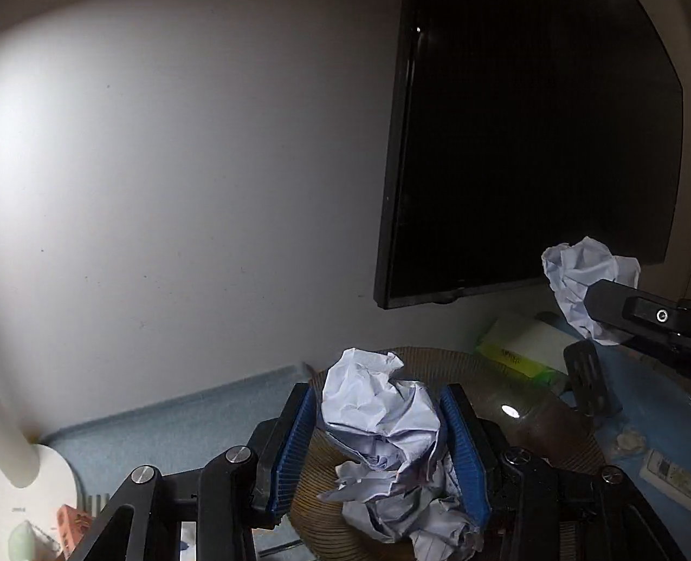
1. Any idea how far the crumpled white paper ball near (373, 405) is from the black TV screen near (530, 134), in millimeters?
237
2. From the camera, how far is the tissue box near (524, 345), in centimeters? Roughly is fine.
36
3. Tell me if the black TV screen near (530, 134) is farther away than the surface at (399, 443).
yes
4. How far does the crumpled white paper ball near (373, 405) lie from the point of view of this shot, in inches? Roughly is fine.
4
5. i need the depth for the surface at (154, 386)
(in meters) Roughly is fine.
0.27
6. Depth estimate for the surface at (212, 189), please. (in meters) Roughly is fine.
0.25
